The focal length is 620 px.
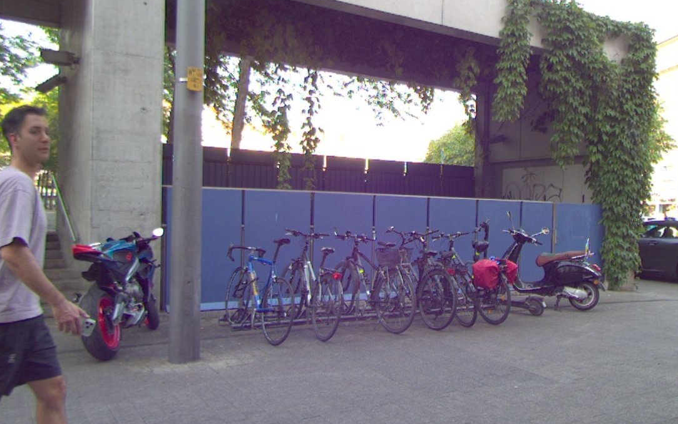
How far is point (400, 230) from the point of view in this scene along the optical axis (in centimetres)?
907

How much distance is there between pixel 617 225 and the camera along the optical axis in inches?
452

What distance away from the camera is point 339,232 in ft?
25.5

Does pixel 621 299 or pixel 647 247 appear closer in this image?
pixel 621 299

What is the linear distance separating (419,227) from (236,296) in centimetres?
322

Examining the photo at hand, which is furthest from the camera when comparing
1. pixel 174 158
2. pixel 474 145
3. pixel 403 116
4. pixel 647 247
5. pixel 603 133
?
pixel 403 116

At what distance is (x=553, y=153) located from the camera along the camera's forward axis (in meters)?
11.1

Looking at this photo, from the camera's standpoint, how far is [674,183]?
2461 inches

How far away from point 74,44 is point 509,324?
6.39m

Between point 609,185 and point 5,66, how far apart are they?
2168 cm

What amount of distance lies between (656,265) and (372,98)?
11.2 m

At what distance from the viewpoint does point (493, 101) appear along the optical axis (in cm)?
1030

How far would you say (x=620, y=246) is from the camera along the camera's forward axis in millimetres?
11488

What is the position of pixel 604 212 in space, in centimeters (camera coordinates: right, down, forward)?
(514, 1, 1158)

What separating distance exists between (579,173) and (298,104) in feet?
19.9

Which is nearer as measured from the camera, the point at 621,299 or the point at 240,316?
the point at 240,316

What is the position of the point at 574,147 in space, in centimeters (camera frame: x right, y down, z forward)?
(433, -114, 1105)

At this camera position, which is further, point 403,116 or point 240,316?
point 403,116

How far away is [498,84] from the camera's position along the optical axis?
1019 cm

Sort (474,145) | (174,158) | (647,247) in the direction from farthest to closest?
(474,145), (647,247), (174,158)

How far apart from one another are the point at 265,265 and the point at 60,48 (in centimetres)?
532

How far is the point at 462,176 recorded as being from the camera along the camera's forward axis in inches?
584

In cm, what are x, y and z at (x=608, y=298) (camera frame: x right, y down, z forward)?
(440, 135, 974)
